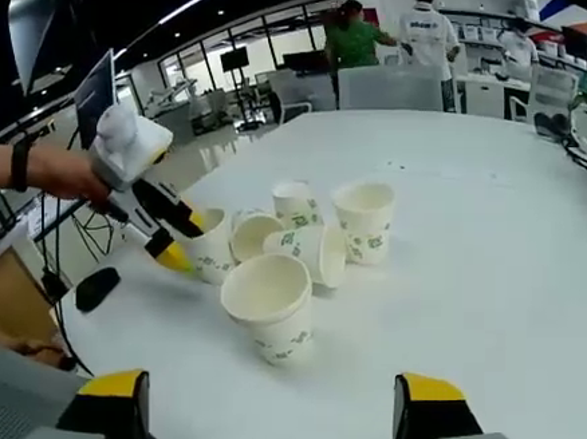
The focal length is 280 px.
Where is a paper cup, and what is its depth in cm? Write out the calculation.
Location: (296, 208)
Endpoints: (276, 208), (315, 201)
Size in pixels = sqrt((315 - 276)^2 + (208 - 201)^2) = 40 px
Actual size ≈ 5.3 cm
Depth = focal length * actual size / size in pixels = 280 * 5.3 / 40 = 37.1 cm
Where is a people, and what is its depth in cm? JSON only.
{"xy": [436, 47], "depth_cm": 143.7}
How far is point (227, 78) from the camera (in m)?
5.056
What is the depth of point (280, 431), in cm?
20.3
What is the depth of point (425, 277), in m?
0.298
